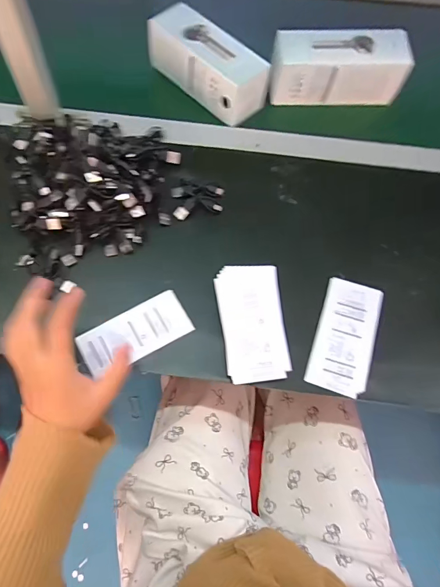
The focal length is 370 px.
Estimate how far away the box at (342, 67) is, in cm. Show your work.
Edges: (271, 67), (413, 67)
True size ≈ 18.9 cm
Apparent size = 413 - 271 = 142 px
Distance from the camera = focal length * true size / apparent size = 370 * 18.9 / 142 = 49.2 cm
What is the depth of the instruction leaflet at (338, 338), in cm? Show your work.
Edges: (361, 284), (332, 392)
True size ≈ 12.2 cm
Apparent size = sqrt((361 - 332)^2 + (392 - 284)^2) = 112 px
Distance from the camera = focal length * true size / apparent size = 370 * 12.2 / 112 = 40.3 cm
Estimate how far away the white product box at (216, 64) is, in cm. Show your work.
Edges: (151, 17), (263, 107)
True size ≈ 19.3 cm
Apparent size = sqrt((263 - 151)^2 + (107 - 17)^2) = 144 px
Distance from the camera = focal length * true size / apparent size = 370 * 19.3 / 144 = 49.6 cm
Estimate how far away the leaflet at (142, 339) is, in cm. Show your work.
Edges: (83, 362), (183, 308)
True size ≈ 12.6 cm
Apparent size = sqrt((183 - 83)^2 + (362 - 308)^2) = 114 px
Distance from the camera = focal length * true size / apparent size = 370 * 12.6 / 114 = 40.9 cm
